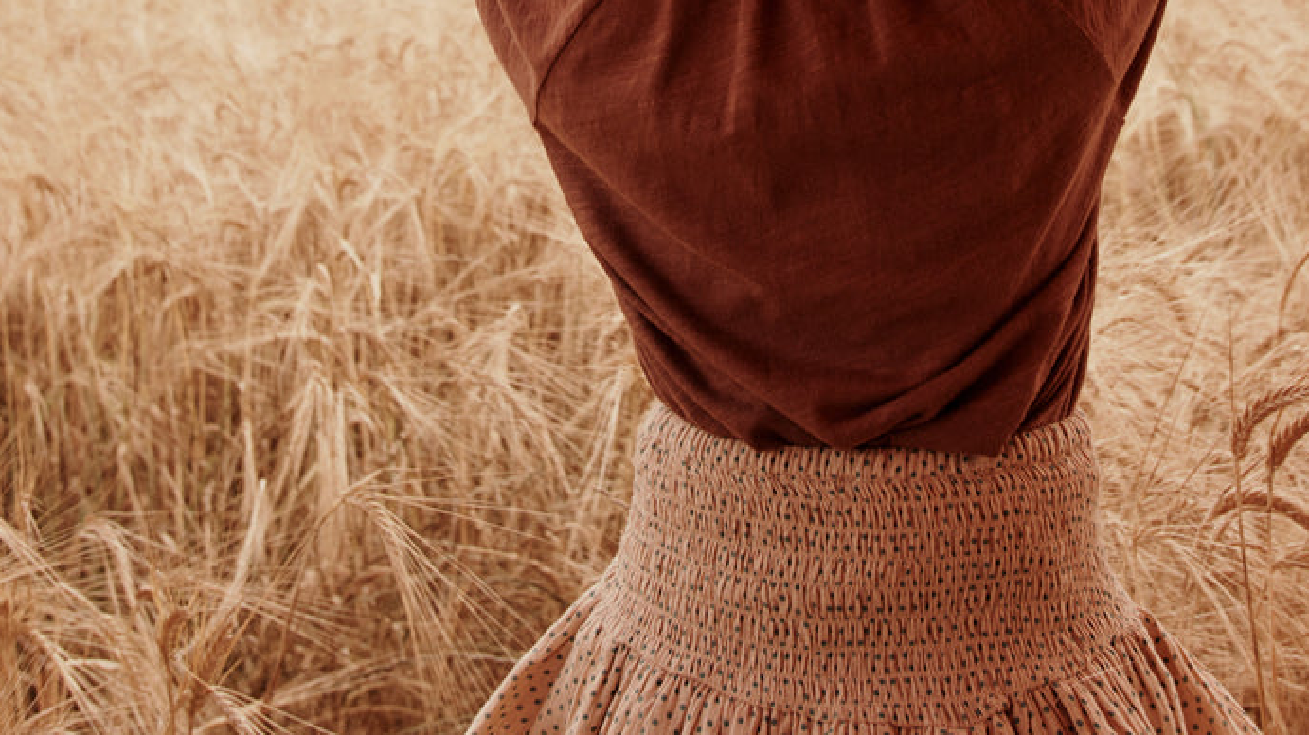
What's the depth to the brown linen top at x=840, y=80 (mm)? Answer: ~922 mm.
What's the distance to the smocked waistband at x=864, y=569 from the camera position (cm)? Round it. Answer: ~100 cm.
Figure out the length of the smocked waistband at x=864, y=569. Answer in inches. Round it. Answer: ~8 in.
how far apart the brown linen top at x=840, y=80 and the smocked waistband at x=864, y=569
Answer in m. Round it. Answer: ~0.22 m.
